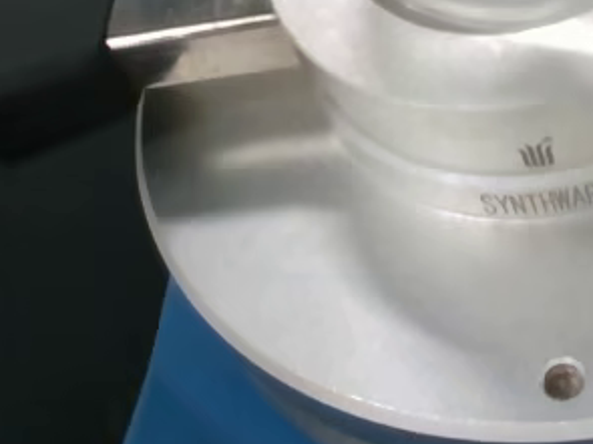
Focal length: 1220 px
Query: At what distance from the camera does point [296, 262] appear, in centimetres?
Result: ~19.6 cm
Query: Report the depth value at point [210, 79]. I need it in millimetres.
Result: ~223 mm
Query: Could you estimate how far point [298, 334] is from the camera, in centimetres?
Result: ~18.8 cm
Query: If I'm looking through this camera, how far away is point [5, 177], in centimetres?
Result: ~31.8 cm
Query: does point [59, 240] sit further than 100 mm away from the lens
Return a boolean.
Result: true
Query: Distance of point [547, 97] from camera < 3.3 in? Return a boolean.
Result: false
